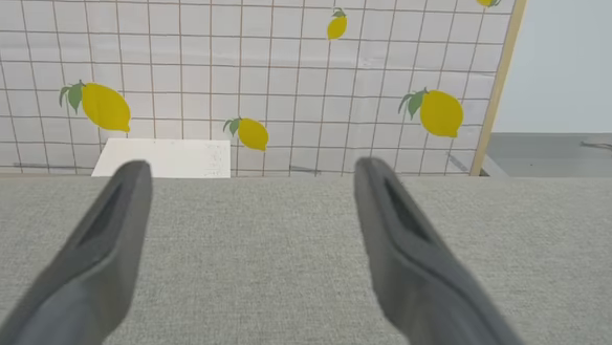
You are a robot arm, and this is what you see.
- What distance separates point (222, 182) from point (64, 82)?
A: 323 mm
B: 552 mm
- B
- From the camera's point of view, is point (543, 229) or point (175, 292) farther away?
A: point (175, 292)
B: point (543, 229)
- B
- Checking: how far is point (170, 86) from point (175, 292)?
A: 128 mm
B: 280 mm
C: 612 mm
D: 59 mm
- C
